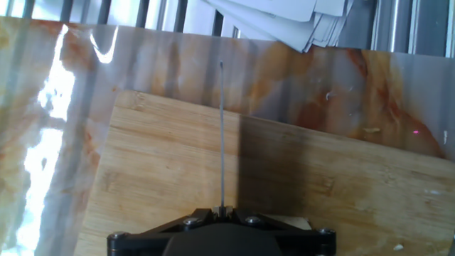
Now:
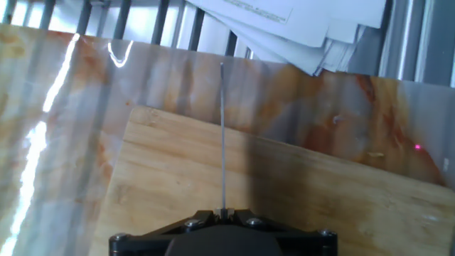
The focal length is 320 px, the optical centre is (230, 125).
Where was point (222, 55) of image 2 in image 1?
[209, 35]
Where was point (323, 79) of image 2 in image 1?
[312, 55]
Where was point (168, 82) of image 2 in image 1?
[155, 66]
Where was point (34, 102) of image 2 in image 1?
[19, 91]
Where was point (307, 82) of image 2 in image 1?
[297, 59]
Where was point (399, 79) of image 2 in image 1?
[392, 51]
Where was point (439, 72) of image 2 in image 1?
[433, 43]
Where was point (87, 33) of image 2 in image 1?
[70, 20]
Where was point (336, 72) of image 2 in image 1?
[326, 47]
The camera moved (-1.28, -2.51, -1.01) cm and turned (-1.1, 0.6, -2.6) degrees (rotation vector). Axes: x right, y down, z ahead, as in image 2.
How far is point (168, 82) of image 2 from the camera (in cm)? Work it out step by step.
Same point in image 1: (155, 66)
Lens distortion: small
Without the rotation = (155, 66) rotated by (1.1, -0.6, 2.6) degrees = (154, 56)
Disparity in y = 56 - 82 = -26 px
Pixels from centre = 56 - 125 = -69 px
Depth = (focal length * move down - pixels from centre * move ahead) / disparity = (320 * (-2.51) - (-69) * (-1.01)) / (-26) = (-803.2 - 69.69) / (-26) = -872.89 / (-26) = 33.6 cm
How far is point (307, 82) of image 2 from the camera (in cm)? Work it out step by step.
Same point in image 1: (297, 59)
Lens distortion: small
Without the rotation = (297, 59) rotated by (1.1, -0.6, 2.6) degrees = (297, 56)
Disparity in y = 56 - 82 = -26 px
Pixels from centre = 56 - 125 = -69 px
Depth = (focal length * move down - pixels from centre * move ahead) / disparity = (320 * (-2.51) - (-69) * (-1.01)) / (-26) = (-803.2 - 69.69) / (-26) = -872.89 / (-26) = 33.6 cm
